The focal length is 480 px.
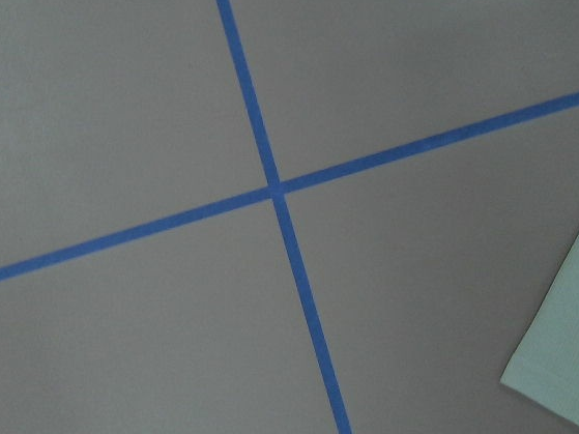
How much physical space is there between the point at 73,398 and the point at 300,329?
190mm

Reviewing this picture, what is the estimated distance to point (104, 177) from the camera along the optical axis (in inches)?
15.00

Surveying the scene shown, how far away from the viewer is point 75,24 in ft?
1.27

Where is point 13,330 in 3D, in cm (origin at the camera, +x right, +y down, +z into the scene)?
(-22.2, 9.2, 38.0)

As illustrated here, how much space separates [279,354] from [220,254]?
90 millimetres

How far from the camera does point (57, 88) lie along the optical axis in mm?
385

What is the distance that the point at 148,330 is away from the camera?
375mm

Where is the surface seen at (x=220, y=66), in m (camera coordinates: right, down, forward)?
(-0.055, -0.119, 0.380)

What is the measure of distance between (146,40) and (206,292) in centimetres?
20.6

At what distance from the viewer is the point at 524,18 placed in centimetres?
37.2

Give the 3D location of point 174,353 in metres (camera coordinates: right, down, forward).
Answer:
(-0.090, 0.107, 0.374)

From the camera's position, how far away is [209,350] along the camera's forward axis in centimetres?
37.3

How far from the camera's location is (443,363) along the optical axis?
364 millimetres

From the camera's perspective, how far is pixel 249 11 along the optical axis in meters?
0.38

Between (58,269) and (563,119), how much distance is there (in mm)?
408

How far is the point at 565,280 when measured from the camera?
0.36 m

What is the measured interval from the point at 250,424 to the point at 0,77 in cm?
34.4

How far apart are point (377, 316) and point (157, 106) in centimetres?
23.8
